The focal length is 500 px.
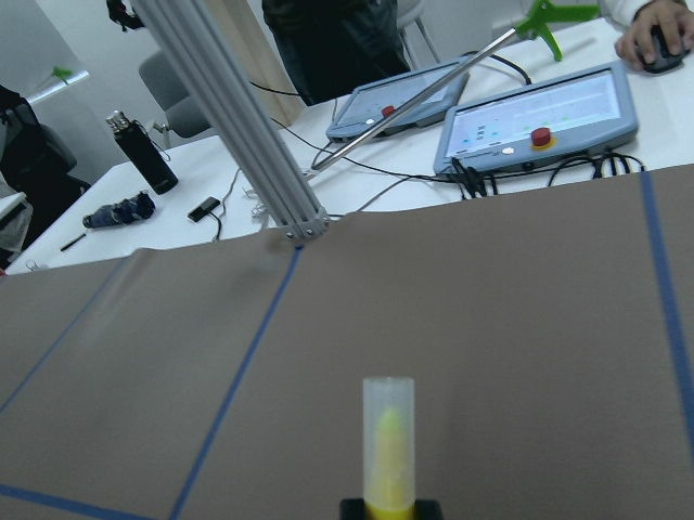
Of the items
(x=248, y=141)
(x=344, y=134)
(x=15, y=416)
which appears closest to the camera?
(x=248, y=141)

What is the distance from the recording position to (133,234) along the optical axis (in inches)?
48.48

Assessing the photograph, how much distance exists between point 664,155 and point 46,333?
0.950 meters

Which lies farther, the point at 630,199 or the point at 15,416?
the point at 15,416

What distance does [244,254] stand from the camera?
71.9 cm

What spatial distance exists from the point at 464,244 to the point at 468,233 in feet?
0.055

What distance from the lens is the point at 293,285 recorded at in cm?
61.2

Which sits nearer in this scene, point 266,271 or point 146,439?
point 146,439

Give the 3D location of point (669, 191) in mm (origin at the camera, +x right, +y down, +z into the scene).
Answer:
(304, -63, 471)

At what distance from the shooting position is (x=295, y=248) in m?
0.670

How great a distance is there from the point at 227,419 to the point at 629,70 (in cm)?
83.5

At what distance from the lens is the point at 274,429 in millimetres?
459

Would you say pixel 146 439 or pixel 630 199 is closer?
pixel 630 199

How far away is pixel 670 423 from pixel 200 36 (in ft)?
1.726

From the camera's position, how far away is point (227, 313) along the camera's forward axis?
2.062 feet

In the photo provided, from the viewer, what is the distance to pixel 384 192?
0.894 m

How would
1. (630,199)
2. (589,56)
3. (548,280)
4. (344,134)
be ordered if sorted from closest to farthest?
(548,280), (630,199), (589,56), (344,134)

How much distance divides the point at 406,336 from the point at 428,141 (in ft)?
1.885

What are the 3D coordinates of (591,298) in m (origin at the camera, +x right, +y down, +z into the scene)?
(0.206, 0.034, 0.421)

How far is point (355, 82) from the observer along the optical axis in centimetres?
153.5

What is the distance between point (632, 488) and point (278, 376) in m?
0.319

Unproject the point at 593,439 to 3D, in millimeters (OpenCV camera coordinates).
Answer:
(167, 123, 338)

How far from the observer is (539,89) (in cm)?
86.6
